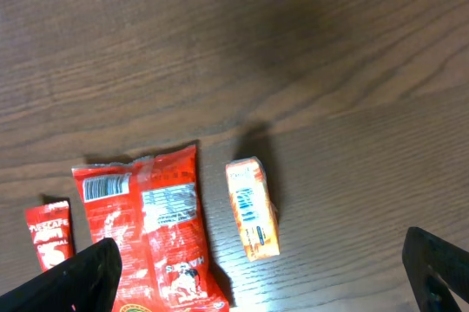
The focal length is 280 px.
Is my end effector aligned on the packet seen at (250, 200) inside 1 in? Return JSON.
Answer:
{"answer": false}
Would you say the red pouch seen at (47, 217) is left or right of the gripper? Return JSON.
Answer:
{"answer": "left"}
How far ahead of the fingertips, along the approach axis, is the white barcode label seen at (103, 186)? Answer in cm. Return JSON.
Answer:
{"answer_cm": 13.0}
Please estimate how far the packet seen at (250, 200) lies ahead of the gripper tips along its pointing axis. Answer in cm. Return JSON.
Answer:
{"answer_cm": 10.3}
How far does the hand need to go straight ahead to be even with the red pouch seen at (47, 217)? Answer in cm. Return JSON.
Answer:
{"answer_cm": 13.8}
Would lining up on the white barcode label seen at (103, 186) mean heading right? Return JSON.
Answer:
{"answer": false}
